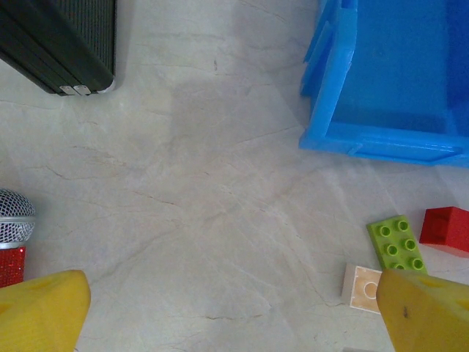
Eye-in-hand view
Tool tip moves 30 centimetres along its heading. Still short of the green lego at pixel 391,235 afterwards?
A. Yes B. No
B.
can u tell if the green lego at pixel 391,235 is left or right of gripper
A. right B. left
A.
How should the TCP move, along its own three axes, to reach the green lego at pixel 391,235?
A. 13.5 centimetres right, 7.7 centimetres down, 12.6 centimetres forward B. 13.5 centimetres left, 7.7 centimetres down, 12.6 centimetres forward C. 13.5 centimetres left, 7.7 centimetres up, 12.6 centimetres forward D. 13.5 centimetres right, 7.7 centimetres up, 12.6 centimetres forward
A.
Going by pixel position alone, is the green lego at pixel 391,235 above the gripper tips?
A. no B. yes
B.
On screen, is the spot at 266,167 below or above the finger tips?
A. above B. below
A.
